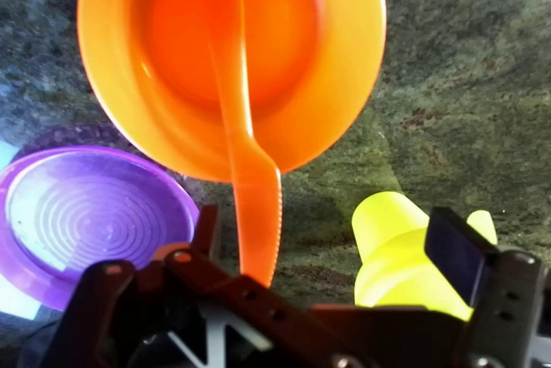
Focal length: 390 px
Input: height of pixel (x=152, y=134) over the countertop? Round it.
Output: approximately 12 centimetres
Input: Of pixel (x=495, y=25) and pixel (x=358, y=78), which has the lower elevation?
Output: pixel (x=495, y=25)
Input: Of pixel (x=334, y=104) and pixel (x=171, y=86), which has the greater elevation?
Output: pixel (x=334, y=104)
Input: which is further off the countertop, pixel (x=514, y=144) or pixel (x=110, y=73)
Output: pixel (x=110, y=73)
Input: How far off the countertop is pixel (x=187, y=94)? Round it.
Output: approximately 9 centimetres
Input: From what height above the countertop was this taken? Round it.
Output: approximately 29 centimetres
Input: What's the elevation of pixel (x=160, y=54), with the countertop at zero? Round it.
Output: approximately 9 centimetres
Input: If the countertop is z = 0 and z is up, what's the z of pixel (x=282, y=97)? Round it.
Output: approximately 9 centimetres
